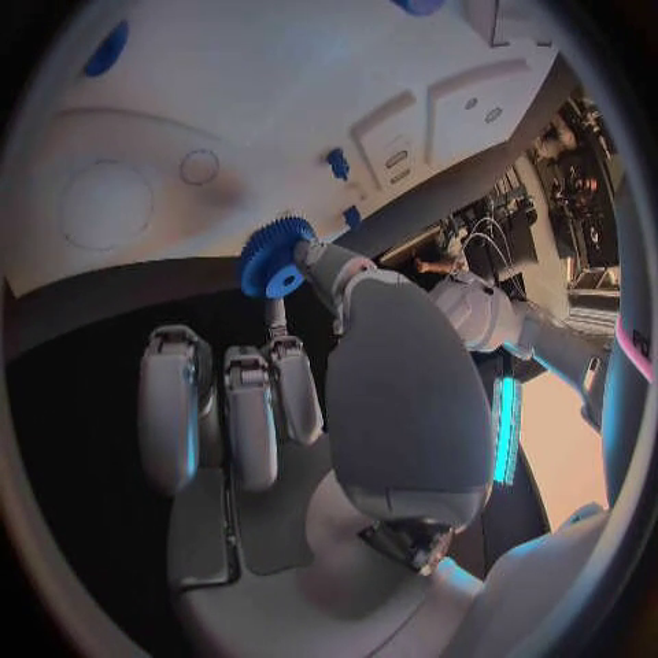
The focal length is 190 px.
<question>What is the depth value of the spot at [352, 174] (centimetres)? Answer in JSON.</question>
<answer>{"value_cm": 16.0}</answer>
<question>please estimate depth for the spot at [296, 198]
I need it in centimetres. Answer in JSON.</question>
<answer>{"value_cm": 16.0}</answer>
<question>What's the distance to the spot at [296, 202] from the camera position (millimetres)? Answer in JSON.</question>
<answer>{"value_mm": 165}</answer>
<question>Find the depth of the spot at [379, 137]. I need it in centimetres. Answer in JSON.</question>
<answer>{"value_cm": 11.2}</answer>
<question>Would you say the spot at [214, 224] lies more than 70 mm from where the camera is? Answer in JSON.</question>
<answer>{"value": true}</answer>
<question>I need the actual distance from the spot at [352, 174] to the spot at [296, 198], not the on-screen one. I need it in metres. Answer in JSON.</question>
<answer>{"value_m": 0.059}</answer>
